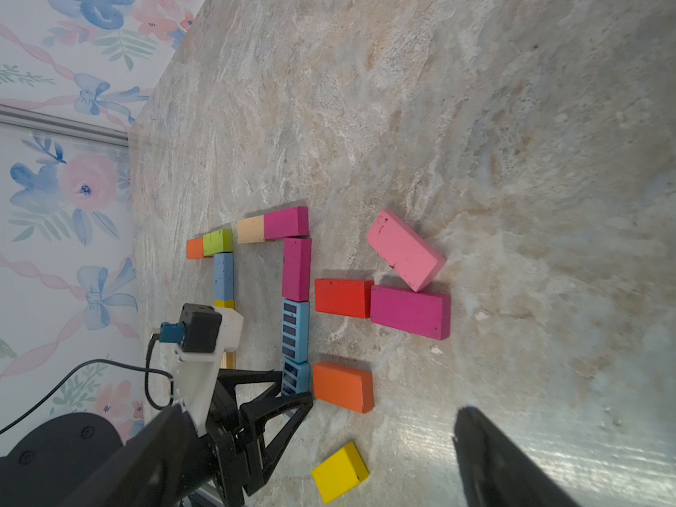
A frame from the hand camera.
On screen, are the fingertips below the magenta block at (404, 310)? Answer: Yes.
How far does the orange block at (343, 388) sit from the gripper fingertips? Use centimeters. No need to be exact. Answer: roughly 21 cm
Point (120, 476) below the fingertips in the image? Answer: Yes.
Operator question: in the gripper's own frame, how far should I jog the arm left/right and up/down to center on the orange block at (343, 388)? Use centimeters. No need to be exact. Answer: The alignment correction needed for the orange block at (343, 388) in gripper coordinates is 1 cm right and 15 cm down.
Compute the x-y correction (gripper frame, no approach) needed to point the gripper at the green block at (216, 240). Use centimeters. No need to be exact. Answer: In the tool frame, pointing the fingers straight at the green block at (216, 240) calls for a shift of 16 cm left and 11 cm down.
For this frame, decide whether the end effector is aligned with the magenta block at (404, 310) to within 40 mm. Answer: No.
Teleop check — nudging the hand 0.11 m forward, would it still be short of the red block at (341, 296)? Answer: Yes.
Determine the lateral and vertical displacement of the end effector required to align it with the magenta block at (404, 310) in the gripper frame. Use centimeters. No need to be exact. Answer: The gripper should go 6 cm right and 7 cm down.
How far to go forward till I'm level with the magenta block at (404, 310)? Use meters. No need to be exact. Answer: Something like 0.14 m.
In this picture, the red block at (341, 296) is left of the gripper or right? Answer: It's right for the red block at (341, 296).
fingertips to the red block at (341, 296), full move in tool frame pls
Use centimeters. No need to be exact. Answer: The TCP reaches the red block at (341, 296) after a tool-frame translation of 1 cm right, 8 cm down and 18 cm forward.
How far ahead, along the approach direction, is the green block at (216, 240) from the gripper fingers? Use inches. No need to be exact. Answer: Roughly 14 in.
